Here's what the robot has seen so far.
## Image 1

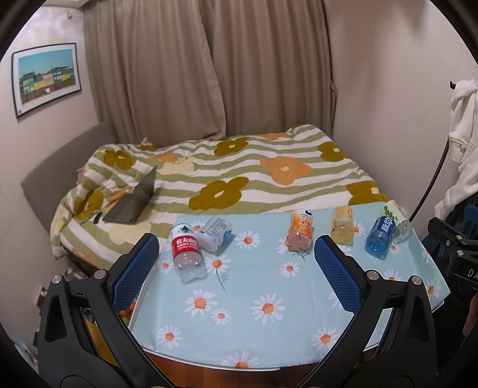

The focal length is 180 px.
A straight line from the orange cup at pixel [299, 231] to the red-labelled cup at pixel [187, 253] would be twenty-four centimetres long.
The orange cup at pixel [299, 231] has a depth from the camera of thirty-six centimetres.
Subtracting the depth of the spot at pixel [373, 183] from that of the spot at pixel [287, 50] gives fifty-seven centimetres.
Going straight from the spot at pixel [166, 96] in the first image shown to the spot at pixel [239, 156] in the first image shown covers eighty-eight centimetres.
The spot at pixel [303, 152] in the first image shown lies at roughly one hundred fifteen centimetres from the camera.
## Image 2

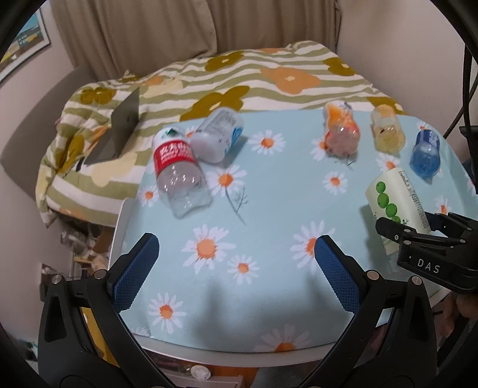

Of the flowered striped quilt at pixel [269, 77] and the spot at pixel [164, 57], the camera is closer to the flowered striped quilt at pixel [269, 77].
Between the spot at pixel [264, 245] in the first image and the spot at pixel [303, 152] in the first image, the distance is ninety centimetres.
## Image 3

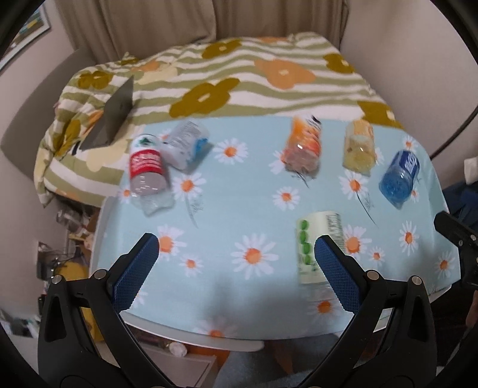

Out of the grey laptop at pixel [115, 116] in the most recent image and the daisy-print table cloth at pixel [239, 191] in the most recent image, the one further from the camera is the grey laptop.
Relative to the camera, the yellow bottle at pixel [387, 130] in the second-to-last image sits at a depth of twenty-two centimetres.
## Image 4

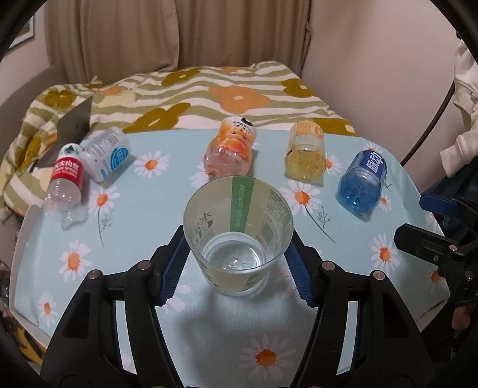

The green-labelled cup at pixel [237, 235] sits fifteen centimetres from the camera.
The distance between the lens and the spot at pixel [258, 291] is sixteen centimetres.
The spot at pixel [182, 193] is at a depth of twenty-three centimetres.
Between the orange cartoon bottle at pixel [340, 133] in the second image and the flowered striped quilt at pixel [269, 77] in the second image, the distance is sixty-five centimetres.
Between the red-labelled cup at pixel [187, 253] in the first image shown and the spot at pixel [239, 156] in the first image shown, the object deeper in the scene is the spot at pixel [239, 156] in the first image shown.
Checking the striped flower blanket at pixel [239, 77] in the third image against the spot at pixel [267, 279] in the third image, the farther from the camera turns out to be the striped flower blanket at pixel [239, 77] in the third image.
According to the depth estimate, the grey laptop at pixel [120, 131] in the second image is sixty centimetres from the camera.
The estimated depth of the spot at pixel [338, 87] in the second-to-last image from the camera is sixty-five centimetres.
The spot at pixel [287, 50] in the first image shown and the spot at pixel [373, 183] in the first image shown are one hundred twenty-five centimetres apart.
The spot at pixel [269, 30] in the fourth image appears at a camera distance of one hundred six centimetres.
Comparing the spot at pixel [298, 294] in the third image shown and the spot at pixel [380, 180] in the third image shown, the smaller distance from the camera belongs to the spot at pixel [298, 294] in the third image shown.
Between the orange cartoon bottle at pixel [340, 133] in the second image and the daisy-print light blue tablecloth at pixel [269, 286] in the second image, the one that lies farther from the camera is the orange cartoon bottle.
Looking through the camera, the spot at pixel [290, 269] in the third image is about twenty-two centimetres away.
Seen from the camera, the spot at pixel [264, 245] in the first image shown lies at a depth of forty-one centimetres.
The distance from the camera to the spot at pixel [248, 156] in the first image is one hundred ten centimetres.
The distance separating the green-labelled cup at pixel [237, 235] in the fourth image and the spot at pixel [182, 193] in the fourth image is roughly eleven centimetres.
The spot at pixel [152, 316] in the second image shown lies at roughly seventeen centimetres from the camera.
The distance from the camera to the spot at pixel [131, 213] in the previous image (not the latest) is twenty-eight centimetres.
